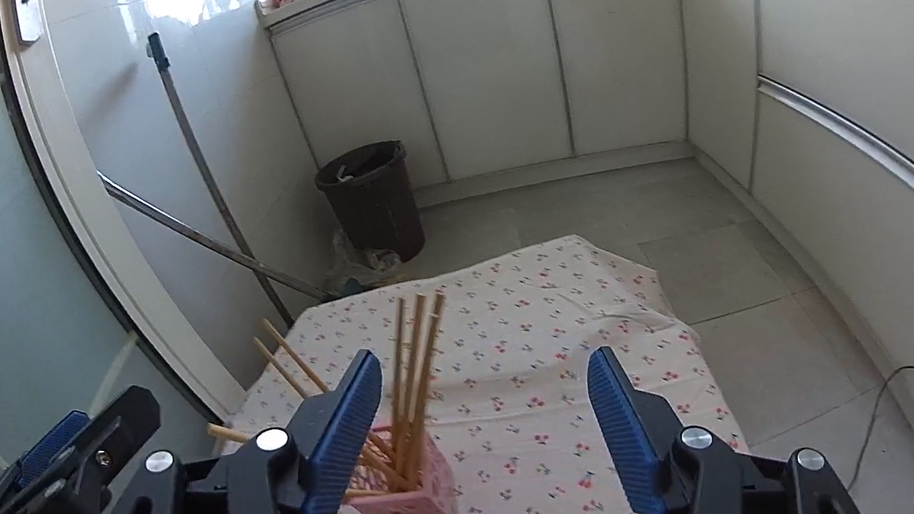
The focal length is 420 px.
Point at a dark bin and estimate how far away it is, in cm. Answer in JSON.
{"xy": [367, 182], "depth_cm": 97.2}
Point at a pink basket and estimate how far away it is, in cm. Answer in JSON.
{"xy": [423, 510], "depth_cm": 29.0}
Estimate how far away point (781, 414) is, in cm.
54.1
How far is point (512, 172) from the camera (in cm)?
129.0
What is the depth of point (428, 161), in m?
1.245
